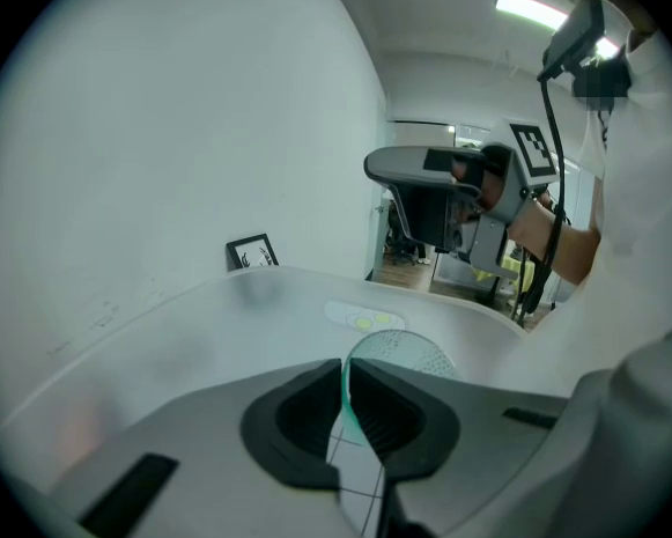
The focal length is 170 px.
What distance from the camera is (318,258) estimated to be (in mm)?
1017

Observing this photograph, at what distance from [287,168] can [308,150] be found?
0.561 ft

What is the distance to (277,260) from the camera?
66.2 cm

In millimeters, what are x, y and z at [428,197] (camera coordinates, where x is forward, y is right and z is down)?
(172, 102, -81)

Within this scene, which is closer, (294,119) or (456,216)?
(456,216)

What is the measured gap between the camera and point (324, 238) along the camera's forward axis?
101.9 cm

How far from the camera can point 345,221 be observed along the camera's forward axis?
3.972 feet

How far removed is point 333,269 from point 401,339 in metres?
1.10

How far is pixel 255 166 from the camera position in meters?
0.50

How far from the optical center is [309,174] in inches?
30.24

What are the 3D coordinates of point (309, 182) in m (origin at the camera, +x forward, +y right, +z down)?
(0.785, -0.129, -0.416)

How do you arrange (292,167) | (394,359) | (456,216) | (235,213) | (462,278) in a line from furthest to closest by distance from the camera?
(462,278)
(292,167)
(235,213)
(456,216)
(394,359)

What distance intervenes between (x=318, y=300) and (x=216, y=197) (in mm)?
462

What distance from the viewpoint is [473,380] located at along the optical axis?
12.3 centimetres

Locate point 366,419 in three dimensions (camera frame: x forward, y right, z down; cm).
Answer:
(8.1, 1.7, 8.8)

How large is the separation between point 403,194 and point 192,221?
1.586 ft

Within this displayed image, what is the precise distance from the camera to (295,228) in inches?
30.47

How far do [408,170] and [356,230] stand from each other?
1318 millimetres

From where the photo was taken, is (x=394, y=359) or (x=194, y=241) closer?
(x=394, y=359)

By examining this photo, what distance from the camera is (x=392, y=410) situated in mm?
64

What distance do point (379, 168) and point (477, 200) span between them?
0.340 feet

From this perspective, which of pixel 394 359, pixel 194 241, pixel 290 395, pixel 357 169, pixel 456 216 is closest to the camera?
pixel 290 395

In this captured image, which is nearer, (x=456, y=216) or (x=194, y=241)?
(x=456, y=216)
